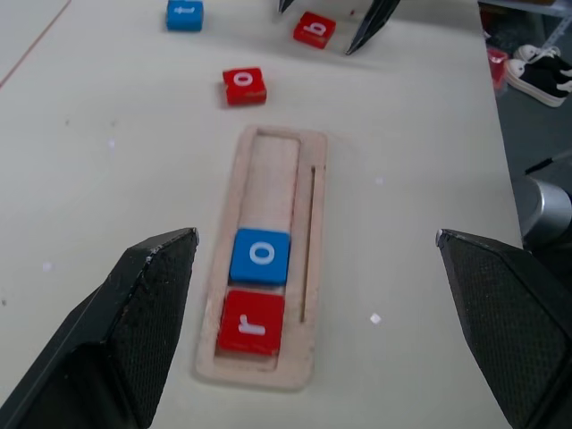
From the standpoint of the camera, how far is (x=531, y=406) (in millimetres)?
64

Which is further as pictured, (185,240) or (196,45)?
(196,45)

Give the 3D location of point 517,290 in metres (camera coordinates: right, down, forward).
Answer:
(0.045, 0.015, 0.068)

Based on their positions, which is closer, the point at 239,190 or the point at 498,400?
the point at 498,400

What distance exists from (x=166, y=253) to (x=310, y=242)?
13.6cm

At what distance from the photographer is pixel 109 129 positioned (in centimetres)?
24.3

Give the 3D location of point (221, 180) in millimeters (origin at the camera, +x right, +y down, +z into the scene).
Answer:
(-42, -23, 230)

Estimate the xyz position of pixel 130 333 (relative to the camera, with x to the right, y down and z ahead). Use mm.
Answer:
(-28, 21, 63)

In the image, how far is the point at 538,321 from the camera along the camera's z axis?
6.2cm

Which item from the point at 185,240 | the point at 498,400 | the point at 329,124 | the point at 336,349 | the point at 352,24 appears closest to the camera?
the point at 498,400

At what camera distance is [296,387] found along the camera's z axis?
173 mm

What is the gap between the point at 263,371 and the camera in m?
0.175

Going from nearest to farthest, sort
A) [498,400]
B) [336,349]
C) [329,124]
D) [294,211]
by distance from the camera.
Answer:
1. [498,400]
2. [336,349]
3. [294,211]
4. [329,124]

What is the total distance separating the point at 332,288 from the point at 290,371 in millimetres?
50

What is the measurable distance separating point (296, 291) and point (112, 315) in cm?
14.1

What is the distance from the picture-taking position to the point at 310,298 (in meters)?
0.193

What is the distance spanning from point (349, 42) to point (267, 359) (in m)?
0.271

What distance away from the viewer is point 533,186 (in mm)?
343

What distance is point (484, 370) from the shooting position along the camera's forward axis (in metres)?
0.079

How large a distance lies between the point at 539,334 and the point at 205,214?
0.184m

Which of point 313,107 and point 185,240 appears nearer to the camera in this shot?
point 185,240

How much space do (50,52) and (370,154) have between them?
0.261 meters

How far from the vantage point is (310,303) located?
19.2 cm
